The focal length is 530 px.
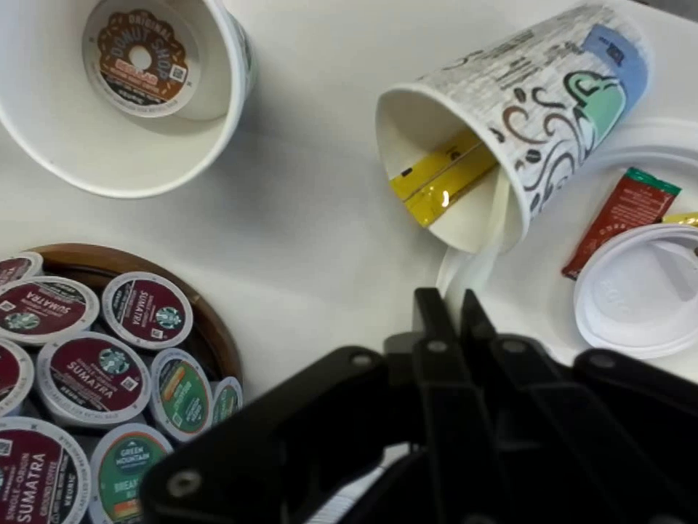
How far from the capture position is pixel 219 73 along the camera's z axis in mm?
235

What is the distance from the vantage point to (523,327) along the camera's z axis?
1.166 feet

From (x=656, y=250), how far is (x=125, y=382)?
0.300 meters

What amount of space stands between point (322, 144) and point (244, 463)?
0.244m

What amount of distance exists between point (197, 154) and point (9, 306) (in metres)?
0.130

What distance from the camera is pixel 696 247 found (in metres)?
0.314

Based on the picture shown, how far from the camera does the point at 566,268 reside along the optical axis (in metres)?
0.337

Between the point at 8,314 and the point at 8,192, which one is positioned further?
the point at 8,192

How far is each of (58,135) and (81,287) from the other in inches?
3.92

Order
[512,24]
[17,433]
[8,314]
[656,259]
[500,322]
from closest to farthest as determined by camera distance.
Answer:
[17,433], [8,314], [512,24], [656,259], [500,322]

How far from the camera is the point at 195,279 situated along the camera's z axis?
1.132ft

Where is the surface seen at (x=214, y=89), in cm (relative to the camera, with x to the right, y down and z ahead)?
(-6.0, -7.7, 23.8)

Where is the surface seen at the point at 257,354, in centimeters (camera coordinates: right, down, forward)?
(-6.3, 6.4, 36.6)

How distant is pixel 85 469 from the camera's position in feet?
0.647

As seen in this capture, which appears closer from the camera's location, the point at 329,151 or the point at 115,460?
the point at 115,460

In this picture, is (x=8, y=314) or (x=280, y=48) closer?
(x=8, y=314)

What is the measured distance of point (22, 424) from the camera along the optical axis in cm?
19.3

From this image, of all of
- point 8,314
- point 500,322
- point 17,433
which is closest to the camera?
point 17,433

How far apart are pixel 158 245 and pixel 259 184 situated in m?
0.078

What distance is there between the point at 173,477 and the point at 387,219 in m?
0.255

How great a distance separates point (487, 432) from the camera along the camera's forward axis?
91 mm

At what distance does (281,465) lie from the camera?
0.094 m

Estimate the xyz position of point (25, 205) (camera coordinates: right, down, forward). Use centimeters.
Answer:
(-19.9, -3.5, 32.7)
